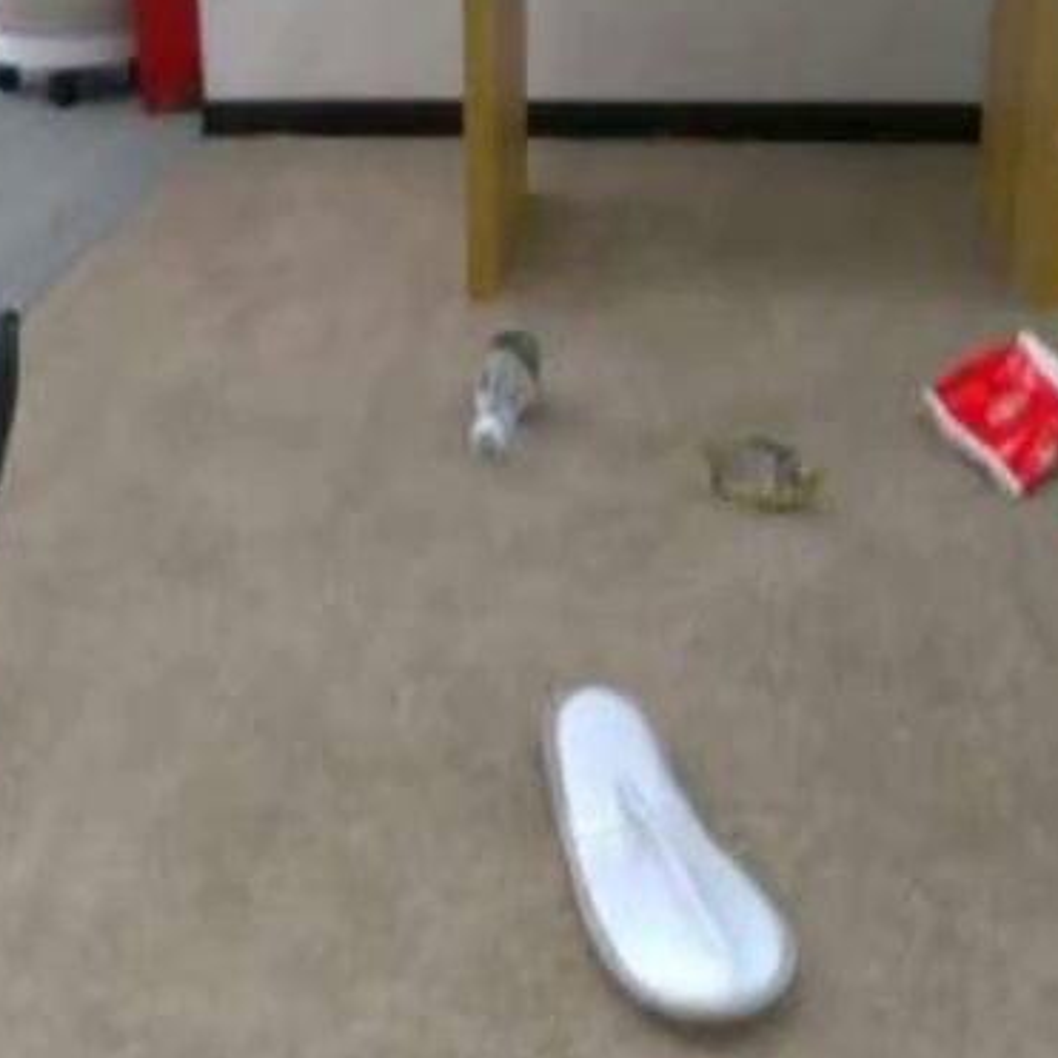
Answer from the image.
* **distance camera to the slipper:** 77.4 centimeters.
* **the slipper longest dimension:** 21.1 centimeters.
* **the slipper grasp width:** 8.7 centimeters.
